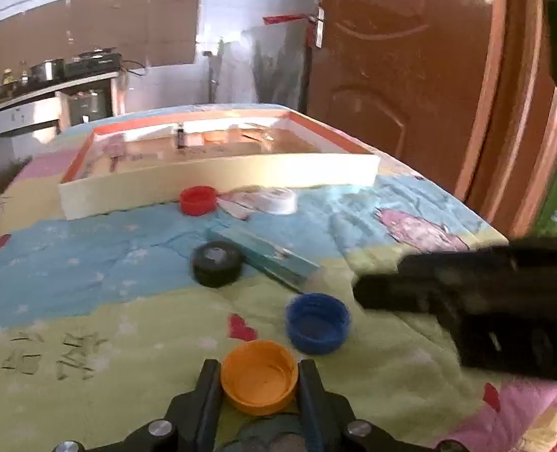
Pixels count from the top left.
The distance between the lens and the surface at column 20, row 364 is 101 millimetres.
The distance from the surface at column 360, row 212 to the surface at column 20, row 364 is 263 millimetres.
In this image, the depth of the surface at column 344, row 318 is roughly 140 millimetres.
